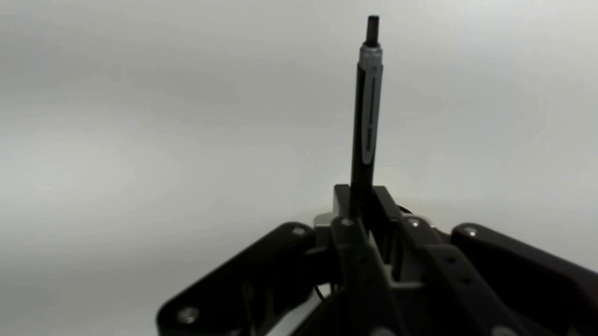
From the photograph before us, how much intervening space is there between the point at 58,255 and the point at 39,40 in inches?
9.24

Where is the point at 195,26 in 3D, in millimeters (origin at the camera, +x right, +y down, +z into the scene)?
(-108, -145, 348)

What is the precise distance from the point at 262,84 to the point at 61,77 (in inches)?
8.66

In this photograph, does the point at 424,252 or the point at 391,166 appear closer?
the point at 424,252

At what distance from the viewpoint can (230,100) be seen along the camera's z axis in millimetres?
348

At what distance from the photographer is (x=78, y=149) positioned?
37.1 cm

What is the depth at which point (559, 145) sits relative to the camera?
31.5cm

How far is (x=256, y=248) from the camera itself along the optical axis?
11.1 cm

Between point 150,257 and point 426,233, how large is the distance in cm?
32.8

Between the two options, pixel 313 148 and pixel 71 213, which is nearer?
pixel 313 148

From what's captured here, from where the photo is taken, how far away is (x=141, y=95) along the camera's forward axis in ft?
1.179

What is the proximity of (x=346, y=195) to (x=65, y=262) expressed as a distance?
37.0 centimetres

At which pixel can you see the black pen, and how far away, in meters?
(368, 117), 0.142 meters

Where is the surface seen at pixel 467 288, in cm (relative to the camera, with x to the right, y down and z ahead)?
(4.2, 3.0, 8.6)

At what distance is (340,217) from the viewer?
134mm

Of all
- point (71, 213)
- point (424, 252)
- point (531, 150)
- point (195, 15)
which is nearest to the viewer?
point (424, 252)

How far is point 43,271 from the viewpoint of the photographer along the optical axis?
1.253ft

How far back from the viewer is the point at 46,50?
0.368 metres
